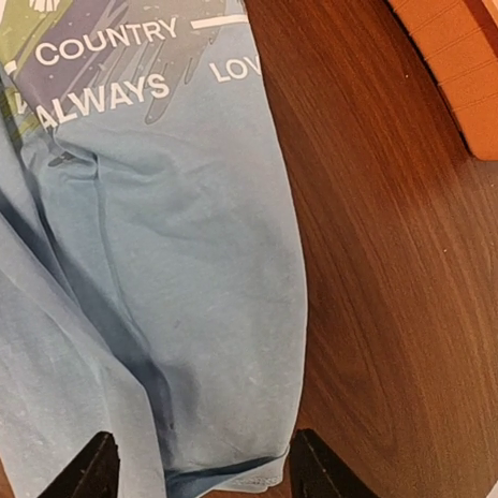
> Sideways move to line up with the clothing at pixel (127, 244), please. Round it.
3cm left
> Tell me the along-axis distance from the gripper's tips to the clothing at pixel (127, 244). Round it.
8cm
> Vertical misalignment, gripper frame, to the clothing at pixel (127, 244): how much and which way? Round it.
3cm up
